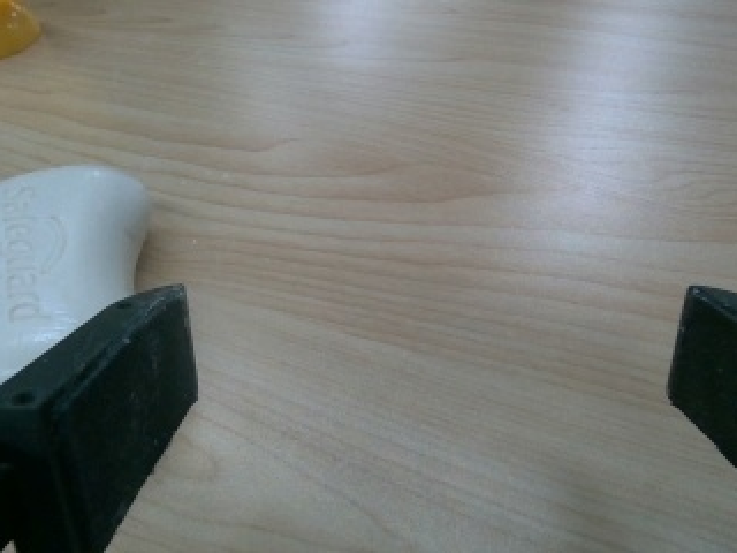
Pixel (378, 42) is more remote from the camera than pixel (482, 270) by 11.8 cm.
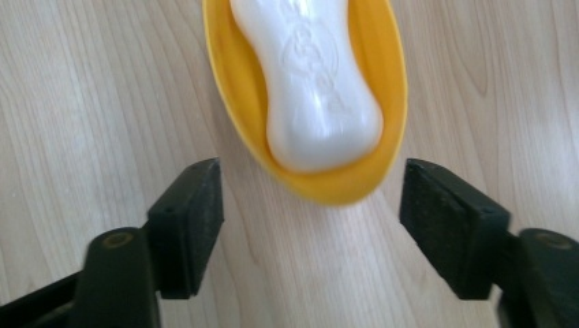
Pixel (456, 171) is more remote from the camera than pixel (564, 253) by 11.8 cm.
